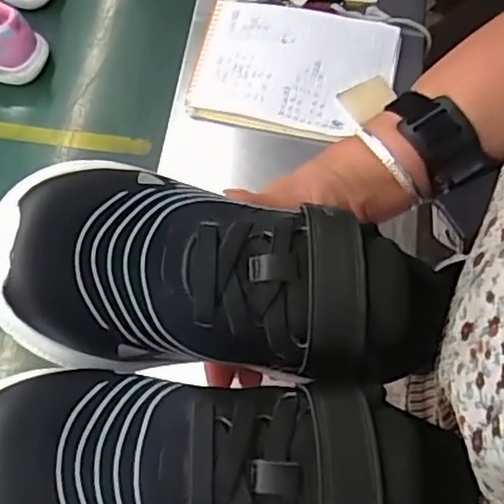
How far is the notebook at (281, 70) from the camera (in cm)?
70.4
